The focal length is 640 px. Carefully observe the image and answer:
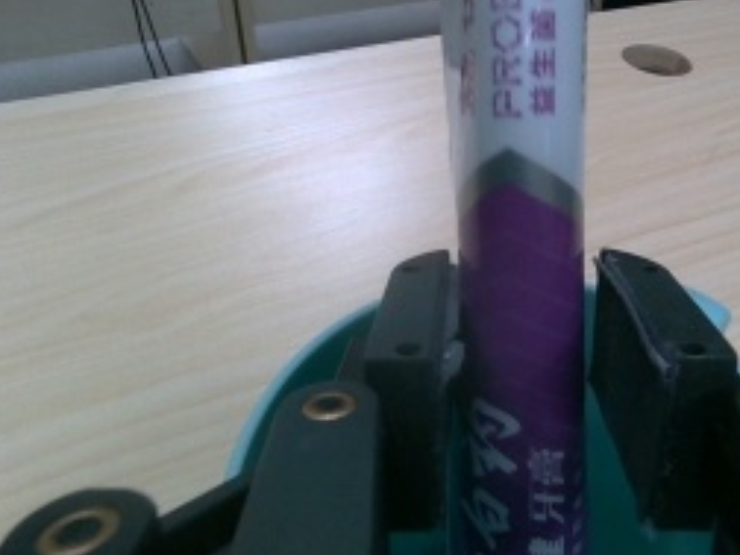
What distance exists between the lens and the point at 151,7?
50.39 inches

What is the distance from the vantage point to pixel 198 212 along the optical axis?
0.29 metres

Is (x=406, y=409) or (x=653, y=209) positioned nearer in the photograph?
(x=406, y=409)

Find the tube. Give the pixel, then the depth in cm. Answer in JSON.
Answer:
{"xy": [521, 133], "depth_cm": 8.0}

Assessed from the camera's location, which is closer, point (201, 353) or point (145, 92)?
point (201, 353)

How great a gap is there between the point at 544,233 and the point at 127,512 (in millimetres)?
56

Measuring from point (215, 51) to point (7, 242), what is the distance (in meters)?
1.22

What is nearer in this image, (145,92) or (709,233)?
(709,233)

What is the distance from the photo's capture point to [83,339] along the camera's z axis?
0.24 metres

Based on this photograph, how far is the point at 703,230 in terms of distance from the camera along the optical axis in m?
0.28

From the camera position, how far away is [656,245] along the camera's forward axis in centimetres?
27.5

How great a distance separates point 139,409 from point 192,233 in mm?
89

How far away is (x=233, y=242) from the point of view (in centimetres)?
27.9

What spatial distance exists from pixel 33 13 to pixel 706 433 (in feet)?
4.54

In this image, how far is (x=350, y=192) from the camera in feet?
1.00

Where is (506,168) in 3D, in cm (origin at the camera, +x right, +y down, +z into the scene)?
(1.8, -1.4, 8.2)

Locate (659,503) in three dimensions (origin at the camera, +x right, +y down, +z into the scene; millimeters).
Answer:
(36, 28, 75)

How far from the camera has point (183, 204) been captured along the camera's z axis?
0.977 ft
